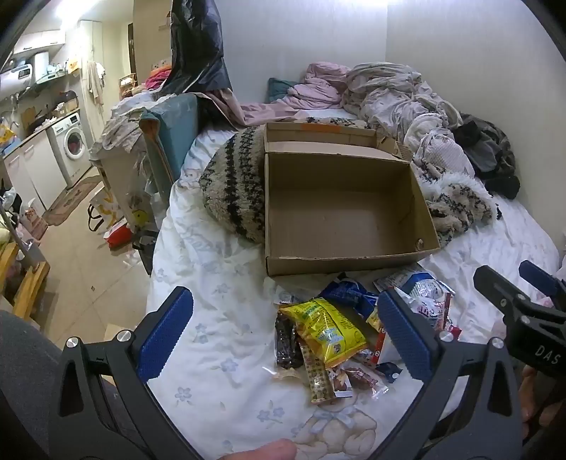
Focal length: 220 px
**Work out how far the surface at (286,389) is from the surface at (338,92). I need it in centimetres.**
171.4cm

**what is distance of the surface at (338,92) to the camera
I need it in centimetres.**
136.6cm

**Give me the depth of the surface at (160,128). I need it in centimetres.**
45.7cm

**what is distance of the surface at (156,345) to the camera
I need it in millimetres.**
67mm

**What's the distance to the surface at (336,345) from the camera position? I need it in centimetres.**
21.1cm

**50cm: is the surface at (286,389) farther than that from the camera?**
no

